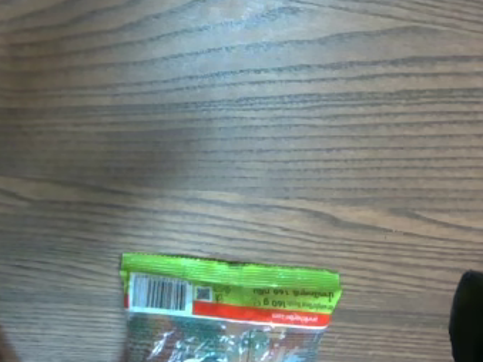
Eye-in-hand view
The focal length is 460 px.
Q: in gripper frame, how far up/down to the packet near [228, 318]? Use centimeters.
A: You'd move 17.0 cm down.
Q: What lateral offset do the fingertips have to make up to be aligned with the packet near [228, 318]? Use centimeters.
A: 1.9 cm right.
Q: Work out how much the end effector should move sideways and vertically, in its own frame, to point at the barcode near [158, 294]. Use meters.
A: It's 0.026 m left and 0.149 m down.
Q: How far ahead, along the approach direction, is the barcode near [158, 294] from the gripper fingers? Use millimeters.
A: Something like 149 mm.
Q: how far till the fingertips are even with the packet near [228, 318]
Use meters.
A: 0.149 m in the pointing direction.
